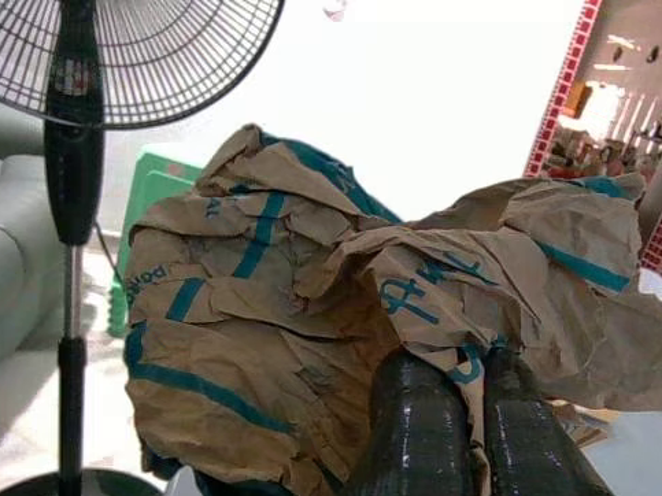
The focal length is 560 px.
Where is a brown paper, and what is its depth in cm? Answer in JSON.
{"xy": [252, 359], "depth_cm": 11.3}
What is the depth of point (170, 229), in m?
0.126
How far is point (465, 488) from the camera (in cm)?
6.2
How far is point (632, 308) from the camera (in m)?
0.117
